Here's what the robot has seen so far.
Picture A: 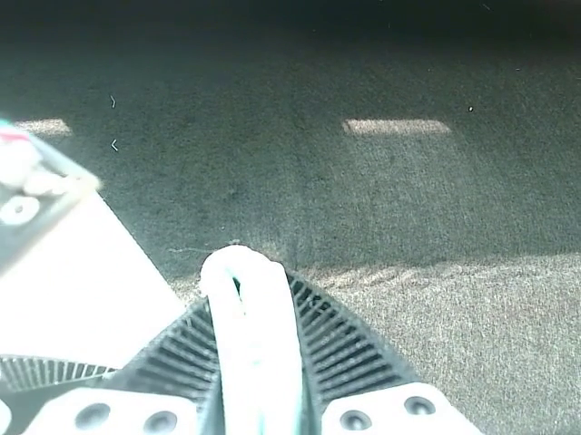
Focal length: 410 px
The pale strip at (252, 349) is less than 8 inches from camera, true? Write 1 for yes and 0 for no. 1
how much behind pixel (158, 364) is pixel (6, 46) 7.9 inches
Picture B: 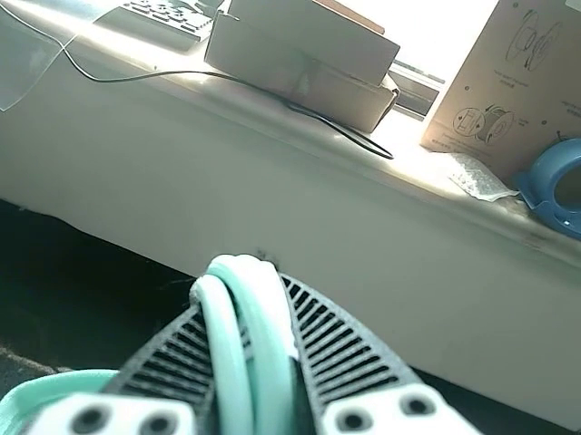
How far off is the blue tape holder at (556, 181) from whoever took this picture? 16.3 inches
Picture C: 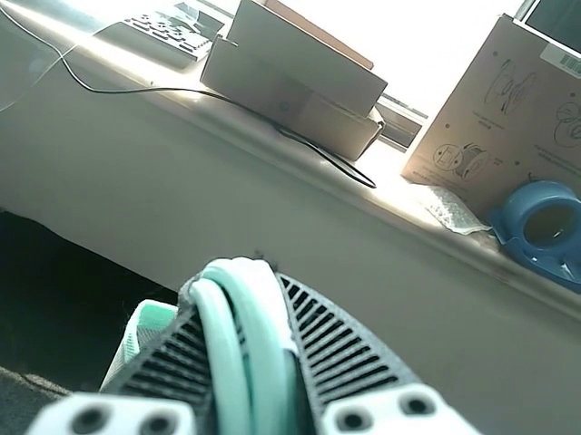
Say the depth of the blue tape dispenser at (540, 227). 18.5 inches
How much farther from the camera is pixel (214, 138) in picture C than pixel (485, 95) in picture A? 3.2 inches
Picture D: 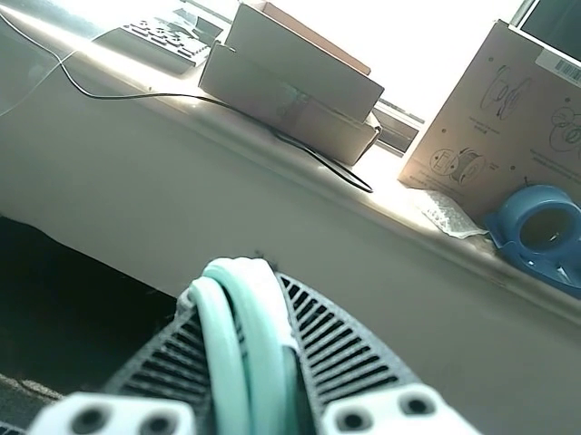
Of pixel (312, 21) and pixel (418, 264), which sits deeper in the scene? Pixel (312, 21)
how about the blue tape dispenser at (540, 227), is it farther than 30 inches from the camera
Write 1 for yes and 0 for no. 0
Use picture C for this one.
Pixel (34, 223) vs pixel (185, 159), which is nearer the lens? Pixel (185, 159)
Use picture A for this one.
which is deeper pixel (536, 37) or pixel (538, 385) Pixel (536, 37)
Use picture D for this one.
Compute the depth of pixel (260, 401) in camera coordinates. 3.6 inches
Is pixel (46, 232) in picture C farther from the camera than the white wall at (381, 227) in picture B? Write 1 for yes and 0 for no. 1
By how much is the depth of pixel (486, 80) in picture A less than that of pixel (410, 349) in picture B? 7.6 inches
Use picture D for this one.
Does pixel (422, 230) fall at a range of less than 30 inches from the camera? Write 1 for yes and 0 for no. 1
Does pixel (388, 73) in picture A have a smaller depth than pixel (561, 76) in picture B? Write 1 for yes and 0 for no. 1
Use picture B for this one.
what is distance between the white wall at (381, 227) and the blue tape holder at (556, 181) 7.0 inches
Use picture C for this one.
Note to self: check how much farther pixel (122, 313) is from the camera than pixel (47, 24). 3.4 inches
